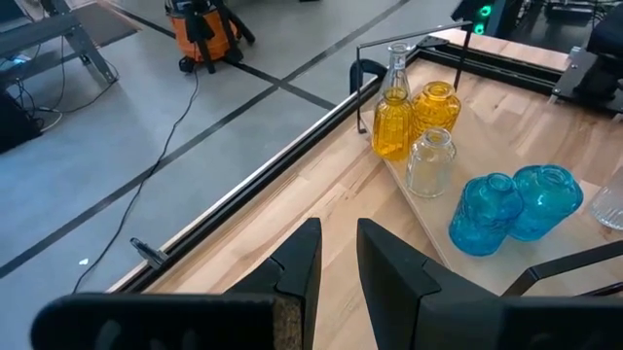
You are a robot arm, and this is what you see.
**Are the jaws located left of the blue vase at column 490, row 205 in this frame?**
yep

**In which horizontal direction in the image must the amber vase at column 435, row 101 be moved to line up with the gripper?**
left

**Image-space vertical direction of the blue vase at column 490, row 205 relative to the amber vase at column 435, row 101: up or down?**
down

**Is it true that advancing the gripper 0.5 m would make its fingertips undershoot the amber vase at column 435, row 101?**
nope

